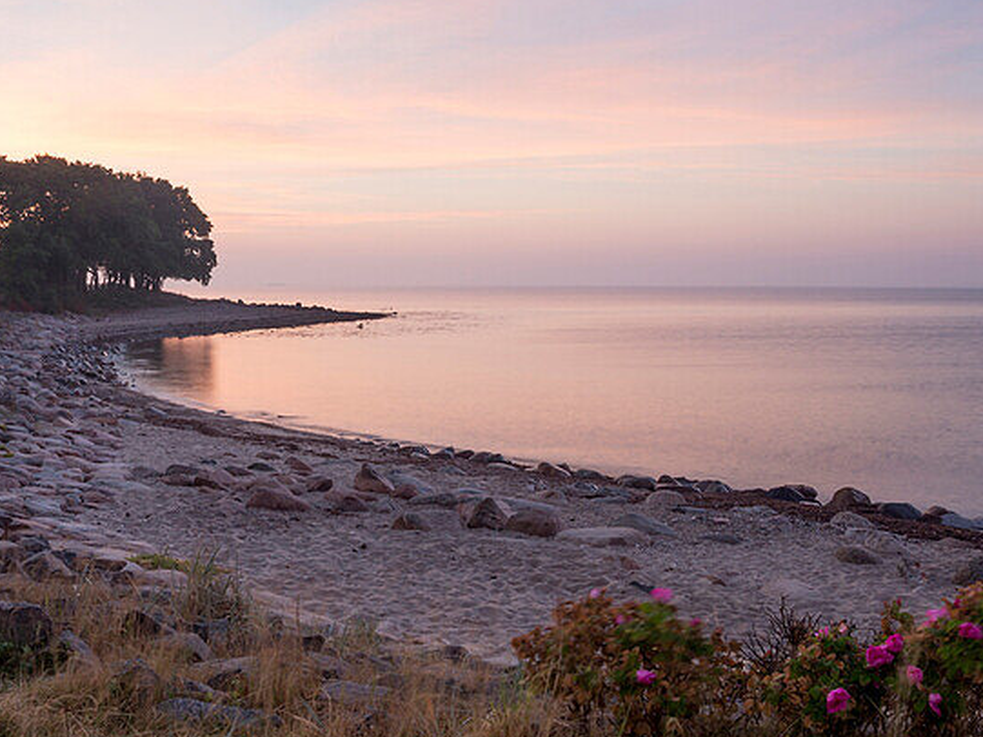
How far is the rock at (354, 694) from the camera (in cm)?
492.2
